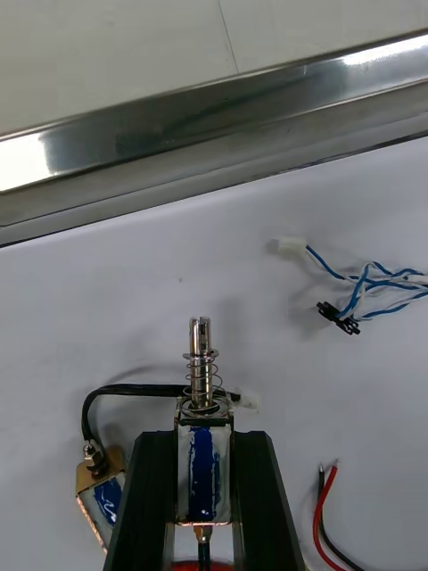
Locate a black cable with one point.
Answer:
(133, 390)

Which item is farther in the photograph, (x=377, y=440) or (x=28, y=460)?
(x=377, y=440)

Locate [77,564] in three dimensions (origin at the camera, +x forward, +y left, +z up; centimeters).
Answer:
(12.2, 4.5, -10.1)

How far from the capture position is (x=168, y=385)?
117 mm

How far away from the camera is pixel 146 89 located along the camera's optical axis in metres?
0.103

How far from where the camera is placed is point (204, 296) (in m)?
0.115

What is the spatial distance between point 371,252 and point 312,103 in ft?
0.201

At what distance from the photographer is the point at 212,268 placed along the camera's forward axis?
114mm

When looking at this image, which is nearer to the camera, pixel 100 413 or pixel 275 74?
pixel 275 74

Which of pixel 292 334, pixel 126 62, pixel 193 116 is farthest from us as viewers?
pixel 292 334

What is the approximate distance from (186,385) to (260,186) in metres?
0.070

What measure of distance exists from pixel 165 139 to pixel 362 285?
3.39 inches

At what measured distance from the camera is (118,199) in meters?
0.094

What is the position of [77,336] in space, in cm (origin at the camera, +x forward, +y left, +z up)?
(10.9, 4.0, -1.9)

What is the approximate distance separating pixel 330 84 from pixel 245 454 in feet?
0.309

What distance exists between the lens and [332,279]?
12.2 cm

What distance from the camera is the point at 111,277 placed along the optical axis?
108 millimetres

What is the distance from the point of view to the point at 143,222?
10.8cm
